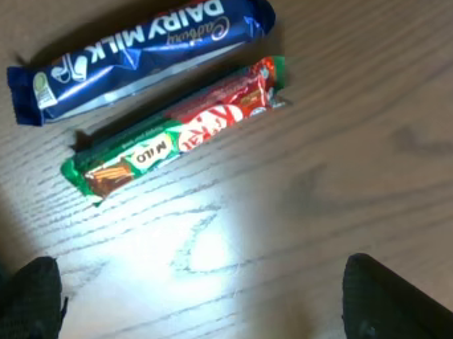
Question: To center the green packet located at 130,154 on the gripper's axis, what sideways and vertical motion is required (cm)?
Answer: left by 3.8 centimetres and down by 4.1 centimetres

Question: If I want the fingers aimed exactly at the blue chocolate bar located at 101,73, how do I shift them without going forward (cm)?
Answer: left by 5.0 centimetres and up by 0.6 centimetres

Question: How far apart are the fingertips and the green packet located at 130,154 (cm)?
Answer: about 15.3 centimetres

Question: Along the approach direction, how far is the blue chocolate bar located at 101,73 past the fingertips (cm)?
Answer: about 14.3 centimetres

